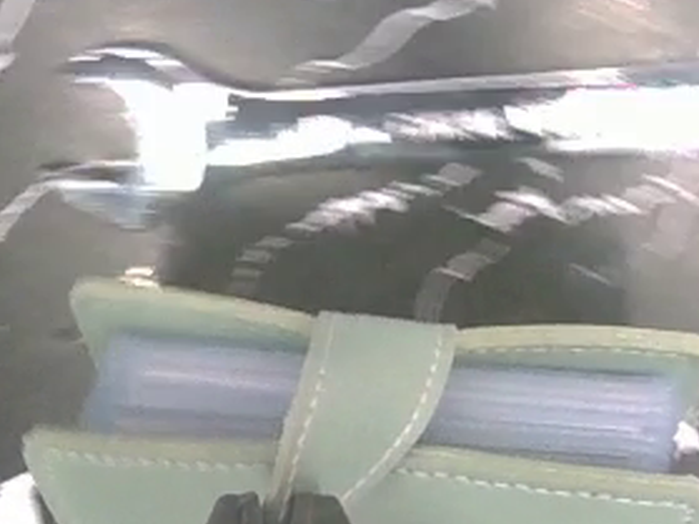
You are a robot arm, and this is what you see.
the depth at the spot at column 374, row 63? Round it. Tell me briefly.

Roughly 20 cm from the viewpoint.

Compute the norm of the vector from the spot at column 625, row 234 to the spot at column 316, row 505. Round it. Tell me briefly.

10 cm or so.

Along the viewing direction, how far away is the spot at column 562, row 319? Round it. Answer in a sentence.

The camera is 21 cm from the spot at column 562, row 319.

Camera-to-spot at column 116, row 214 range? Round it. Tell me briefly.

Close to 21 cm.

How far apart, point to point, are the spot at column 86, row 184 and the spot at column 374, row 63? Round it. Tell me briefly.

roughly 6 cm

